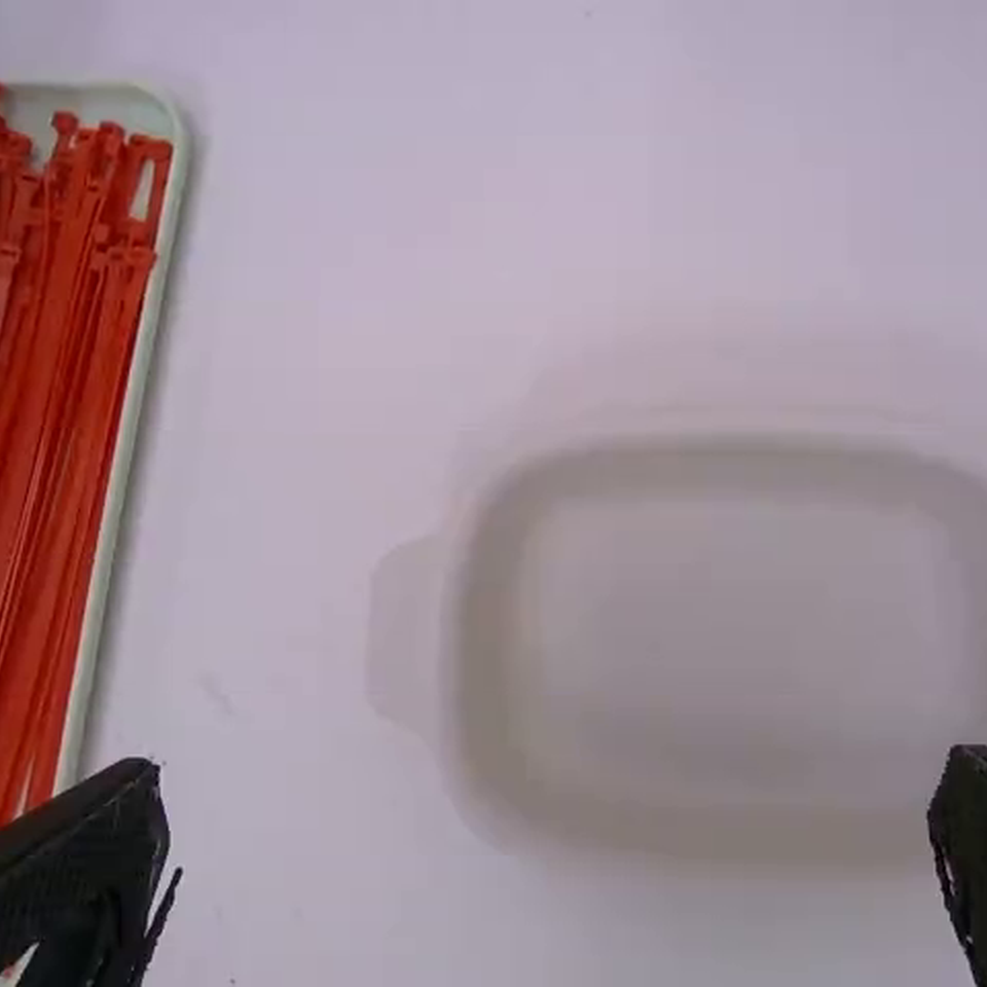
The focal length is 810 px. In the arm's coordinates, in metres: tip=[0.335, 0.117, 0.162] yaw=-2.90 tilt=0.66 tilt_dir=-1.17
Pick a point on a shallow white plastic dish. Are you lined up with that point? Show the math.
Shallow white plastic dish: pixel (142, 112)
Where the gripper would land if lowered straight down: (625, 707)
Gap right in the picture ≈ -0.203 m
Gap up in the picture ≈ 0.252 m
Picture right, in the arm's axes = (cos(yaw), sin(yaw)) = (cos(-2.90), sin(-2.90)) = (-0.971, -0.239)
Picture up, in the arm's axes = (-sin(yaw), cos(yaw)) = (0.239, -0.971)
Move = gap right × picture right + gap up × picture up = -0.203 × (-0.971, -0.239) + 0.252 × (0.239, -0.971) = (0.257, -0.196) m
Goal = tip + move = (0.335, 0.117) + (0.257, -0.196) = (0.592, -0.079) m
Distance to move = √(0.257² + (-0.196)²) = 0.323 m
Lined up (within 0.02 m)? 0.323 ≥ 0.02, so no
